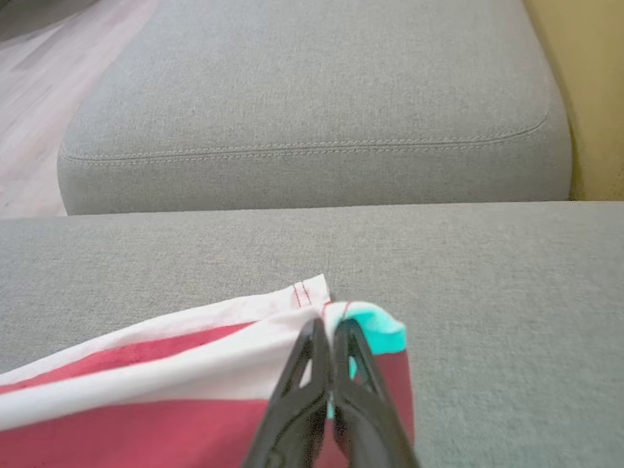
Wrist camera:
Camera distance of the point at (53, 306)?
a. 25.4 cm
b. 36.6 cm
a.
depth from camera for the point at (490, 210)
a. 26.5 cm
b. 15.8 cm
a.
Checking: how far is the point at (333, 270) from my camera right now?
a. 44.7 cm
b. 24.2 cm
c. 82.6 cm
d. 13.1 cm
b.
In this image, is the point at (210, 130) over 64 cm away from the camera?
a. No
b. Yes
a.
